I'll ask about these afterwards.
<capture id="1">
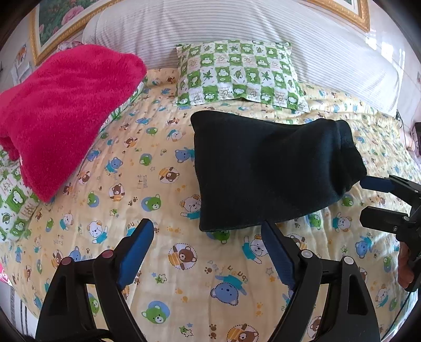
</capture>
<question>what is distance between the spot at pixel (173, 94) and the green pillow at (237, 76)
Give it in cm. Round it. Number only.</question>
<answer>19</answer>
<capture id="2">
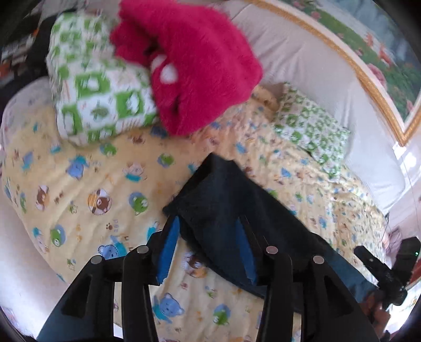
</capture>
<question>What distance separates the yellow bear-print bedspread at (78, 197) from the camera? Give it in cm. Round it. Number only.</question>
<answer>14</answer>
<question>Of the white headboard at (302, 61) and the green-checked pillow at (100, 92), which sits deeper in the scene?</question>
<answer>white headboard</answer>
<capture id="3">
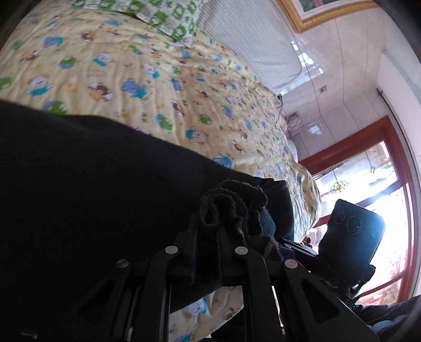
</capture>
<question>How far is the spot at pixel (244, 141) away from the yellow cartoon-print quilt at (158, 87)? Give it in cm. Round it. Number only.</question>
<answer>19</answer>
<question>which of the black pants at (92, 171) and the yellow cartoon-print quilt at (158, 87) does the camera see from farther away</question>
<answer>yellow cartoon-print quilt</answer>
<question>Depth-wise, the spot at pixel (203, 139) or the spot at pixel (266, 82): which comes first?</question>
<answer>spot at pixel (203, 139)</answer>
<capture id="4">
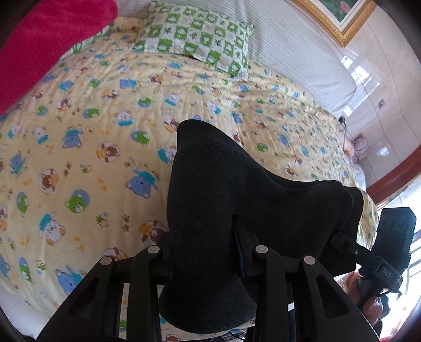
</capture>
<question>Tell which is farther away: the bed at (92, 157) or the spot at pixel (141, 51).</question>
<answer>spot at pixel (141, 51)</answer>
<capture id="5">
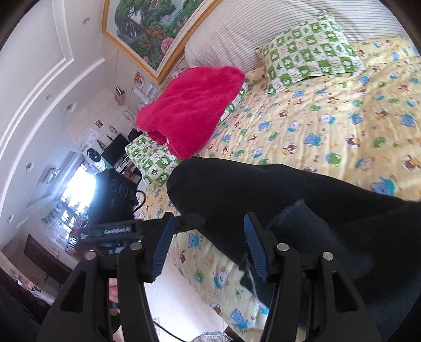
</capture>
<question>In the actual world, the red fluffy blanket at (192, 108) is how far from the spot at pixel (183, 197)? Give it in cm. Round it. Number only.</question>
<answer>32</answer>
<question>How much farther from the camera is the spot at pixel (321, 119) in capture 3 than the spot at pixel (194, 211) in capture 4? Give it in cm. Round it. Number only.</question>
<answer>143</answer>
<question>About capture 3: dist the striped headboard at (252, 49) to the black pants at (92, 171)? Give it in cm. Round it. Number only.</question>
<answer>74</answer>
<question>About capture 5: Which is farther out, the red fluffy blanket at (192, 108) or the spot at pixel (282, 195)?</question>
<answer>red fluffy blanket at (192, 108)</answer>
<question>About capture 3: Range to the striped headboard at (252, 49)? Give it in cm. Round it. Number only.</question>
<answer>52</answer>
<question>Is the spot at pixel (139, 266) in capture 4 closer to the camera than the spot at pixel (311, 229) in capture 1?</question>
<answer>Yes.</answer>
